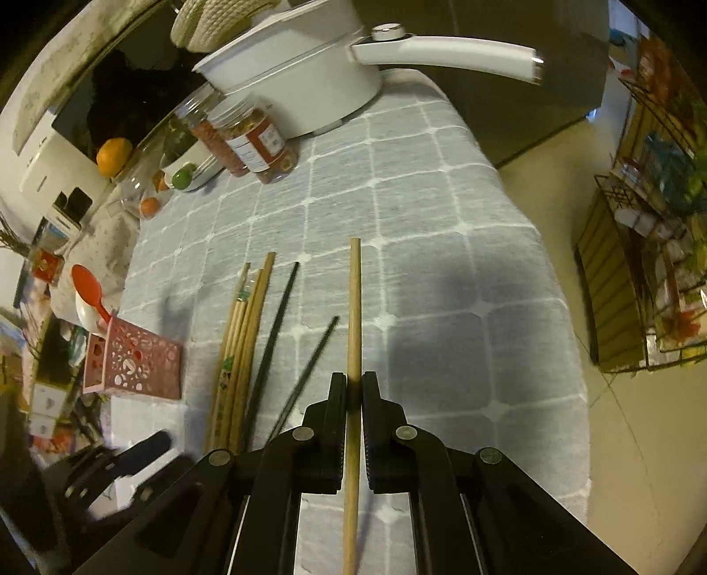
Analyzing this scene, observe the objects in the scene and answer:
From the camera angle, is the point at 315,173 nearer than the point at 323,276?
No

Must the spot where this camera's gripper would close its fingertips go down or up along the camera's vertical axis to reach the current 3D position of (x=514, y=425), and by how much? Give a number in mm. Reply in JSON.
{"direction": "down", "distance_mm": 36}

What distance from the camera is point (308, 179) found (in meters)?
0.279

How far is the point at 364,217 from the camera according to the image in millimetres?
235

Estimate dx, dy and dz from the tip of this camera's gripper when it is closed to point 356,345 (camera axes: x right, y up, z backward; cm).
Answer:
(-0.1, 2.0, -0.1)

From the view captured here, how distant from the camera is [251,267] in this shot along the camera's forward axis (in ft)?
0.861

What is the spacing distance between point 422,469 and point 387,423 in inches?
0.96

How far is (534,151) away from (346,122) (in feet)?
1.956

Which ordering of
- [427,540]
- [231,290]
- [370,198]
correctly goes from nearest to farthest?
[427,540] → [370,198] → [231,290]

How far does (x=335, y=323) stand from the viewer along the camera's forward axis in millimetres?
210

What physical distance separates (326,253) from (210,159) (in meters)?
0.277

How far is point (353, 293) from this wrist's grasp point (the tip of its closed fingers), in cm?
4.7

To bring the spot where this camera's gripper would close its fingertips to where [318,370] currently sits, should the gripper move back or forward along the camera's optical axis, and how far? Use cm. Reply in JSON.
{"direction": "forward", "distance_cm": 7.3}

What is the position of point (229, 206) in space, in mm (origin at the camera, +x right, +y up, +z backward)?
(-168, 139, -315)

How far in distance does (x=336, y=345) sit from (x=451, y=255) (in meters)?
0.112

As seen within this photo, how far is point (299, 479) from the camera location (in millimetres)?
64

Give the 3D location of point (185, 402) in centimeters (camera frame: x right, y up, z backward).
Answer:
(-18.0, -9.7, -23.6)

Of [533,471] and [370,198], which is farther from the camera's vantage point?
[370,198]

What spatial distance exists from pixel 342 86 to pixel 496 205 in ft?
0.761

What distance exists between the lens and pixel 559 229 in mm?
463

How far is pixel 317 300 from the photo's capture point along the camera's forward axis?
0.733 feet

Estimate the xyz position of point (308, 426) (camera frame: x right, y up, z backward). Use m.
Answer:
(-0.016, -0.040, -0.087)

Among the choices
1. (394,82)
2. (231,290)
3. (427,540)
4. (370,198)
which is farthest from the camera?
(394,82)

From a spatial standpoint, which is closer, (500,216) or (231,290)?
(500,216)

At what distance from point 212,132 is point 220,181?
0.102m

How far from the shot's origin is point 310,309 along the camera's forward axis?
0.223 m

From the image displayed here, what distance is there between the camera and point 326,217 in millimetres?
251
